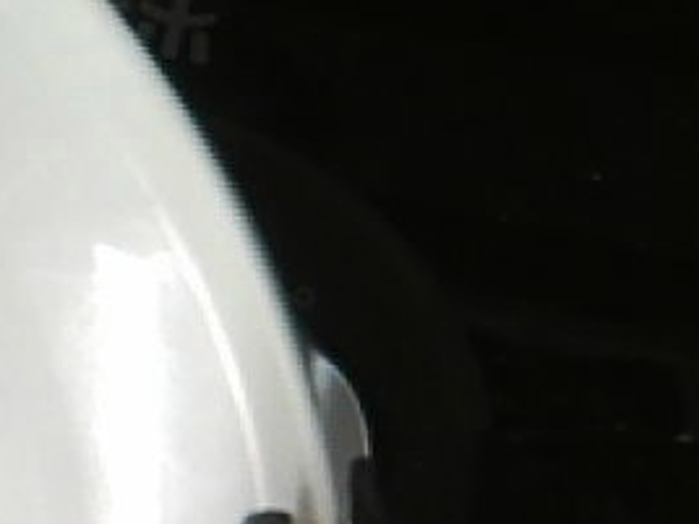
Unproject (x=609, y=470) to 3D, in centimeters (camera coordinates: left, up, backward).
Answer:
(-3.8, -3.1, -19.0)

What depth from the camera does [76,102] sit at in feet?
0.453

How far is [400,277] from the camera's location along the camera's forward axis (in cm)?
19.7

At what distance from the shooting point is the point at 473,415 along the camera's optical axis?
0.193 meters

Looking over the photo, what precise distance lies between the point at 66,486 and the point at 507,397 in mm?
76

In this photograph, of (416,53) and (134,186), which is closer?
(134,186)

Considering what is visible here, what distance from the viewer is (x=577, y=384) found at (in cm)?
19.2

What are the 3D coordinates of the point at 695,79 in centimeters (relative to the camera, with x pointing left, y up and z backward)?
(-5.2, 2.7, -19.4)

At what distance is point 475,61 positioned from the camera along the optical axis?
0.200m

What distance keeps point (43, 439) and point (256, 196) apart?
68mm

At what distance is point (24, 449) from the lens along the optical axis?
0.143 meters

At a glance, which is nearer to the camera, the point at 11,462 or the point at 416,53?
the point at 11,462

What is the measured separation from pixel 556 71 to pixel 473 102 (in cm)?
1.3

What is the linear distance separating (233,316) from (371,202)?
6.9cm

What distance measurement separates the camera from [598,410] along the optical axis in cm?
19.1

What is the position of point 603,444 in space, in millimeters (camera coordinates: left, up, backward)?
(-37, -27, -191)

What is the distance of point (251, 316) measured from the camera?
13.4 centimetres

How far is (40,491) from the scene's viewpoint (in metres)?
0.143

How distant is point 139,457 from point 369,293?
2.52 inches

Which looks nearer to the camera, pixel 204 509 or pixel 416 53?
pixel 204 509
